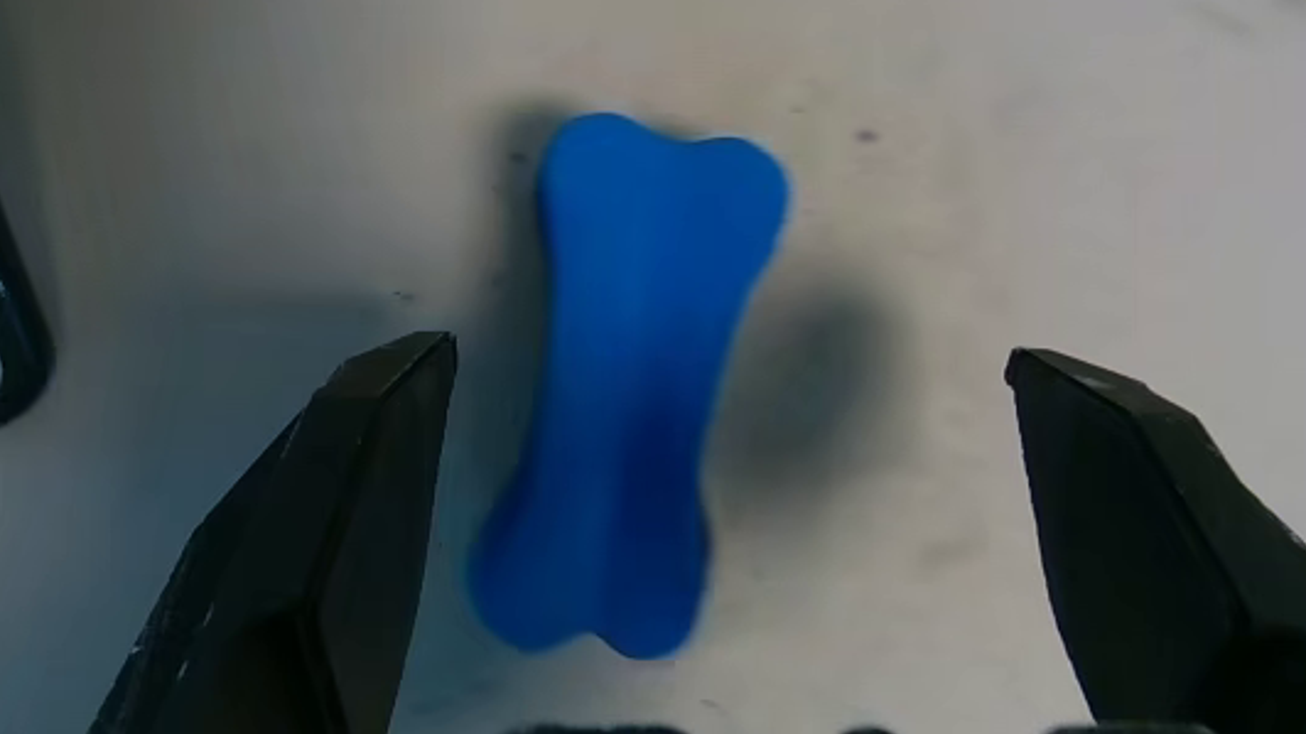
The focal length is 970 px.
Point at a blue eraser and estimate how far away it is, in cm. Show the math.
Pixel: (627, 379)
Opposite edges: (573, 636), (673, 135)
Span in pixels = √((673 - 573)² + (636 - 135)²) = 511 px
Physical span ≈ 7.1 cm
Distance from the camera = focal length × physical span / span in pixels = 970 × 7.1 / 511 = 13.5 cm
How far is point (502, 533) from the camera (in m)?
0.13
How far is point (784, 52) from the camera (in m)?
0.15
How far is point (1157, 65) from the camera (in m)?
0.15
